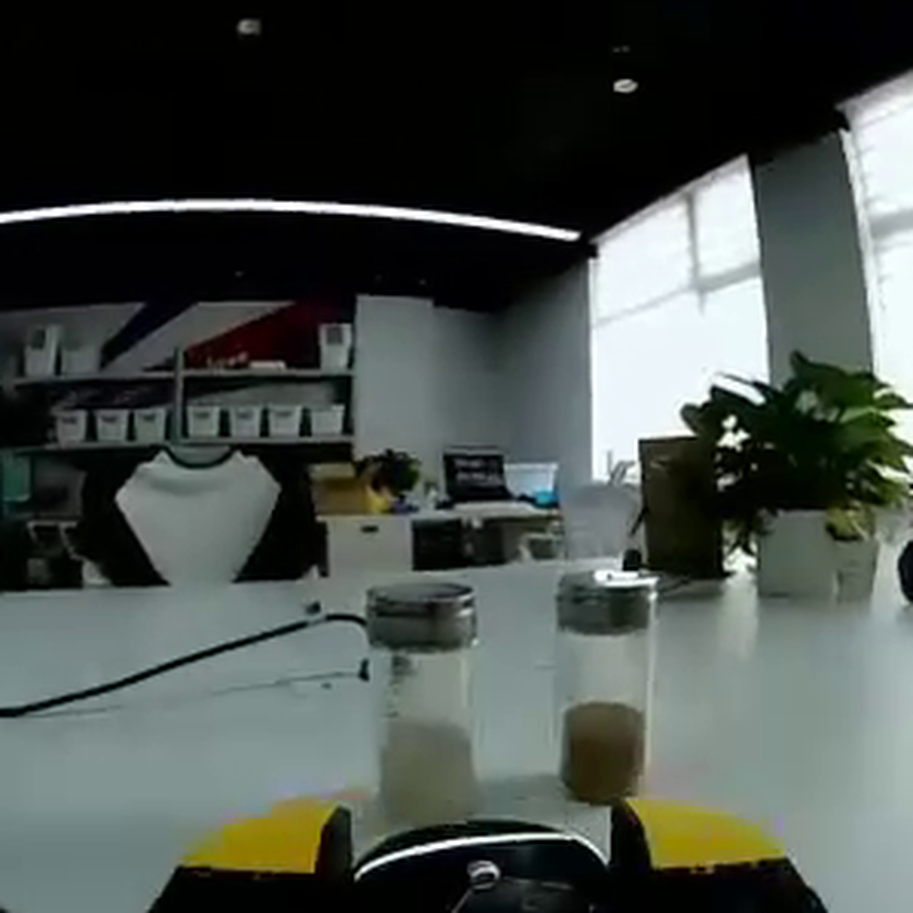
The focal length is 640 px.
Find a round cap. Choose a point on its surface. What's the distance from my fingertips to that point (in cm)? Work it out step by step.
Where the fingertips would meet: at (474, 771), depth ≈ 12.4 cm
Round cap: at (416, 615), depth ≈ 29.1 cm
Ahead = object depth - fingertip depth = 29.1 - 12.4 = 16.7 cm
Right of the fingertips ≈ -3.0 cm
Down from the fingertips ≈ -0.9 cm
Distance = √(ahead² + right² + down²) = √(16.7² + (-3.0)² + (-0.9)²) = 17.0 cm
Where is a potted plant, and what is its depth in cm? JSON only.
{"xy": [810, 456], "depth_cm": 82.8}
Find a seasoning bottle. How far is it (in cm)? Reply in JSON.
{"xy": [606, 609], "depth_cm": 31.4}
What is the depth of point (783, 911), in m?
0.06
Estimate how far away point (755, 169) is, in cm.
267.6
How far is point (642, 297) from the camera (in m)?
3.79
